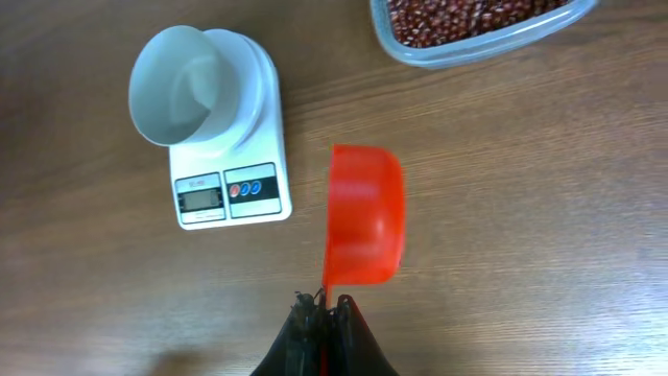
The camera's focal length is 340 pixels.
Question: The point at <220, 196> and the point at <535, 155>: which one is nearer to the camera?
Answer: point at <535, 155>

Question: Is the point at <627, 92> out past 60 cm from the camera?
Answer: No

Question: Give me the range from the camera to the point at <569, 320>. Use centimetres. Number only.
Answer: 27.6

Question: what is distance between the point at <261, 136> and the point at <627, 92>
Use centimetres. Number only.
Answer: 32.8

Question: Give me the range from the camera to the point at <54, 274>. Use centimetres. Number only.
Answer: 52.7

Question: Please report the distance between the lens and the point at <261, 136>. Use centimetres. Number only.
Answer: 36.7

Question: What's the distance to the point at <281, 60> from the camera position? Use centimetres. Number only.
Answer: 39.0

